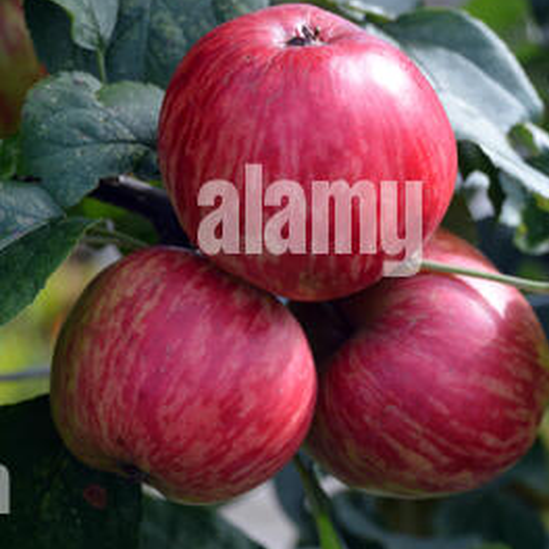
From the camera's point of view, is point (1, 545) or the red apple at (304, 142) farther away? -> Point (1, 545).
Depth reading at the cluster of apples? -> About 446 mm.
Depth reading at point (412, 225)? -> About 441 mm.
Give me the range from the camera to point (138, 387). -> About 440 mm.
How far into the scene is point (67, 55), counting from the camera? -> About 505 mm.
So how far is point (412, 225) from the red apple at (304, 142)? -> About 36 mm.
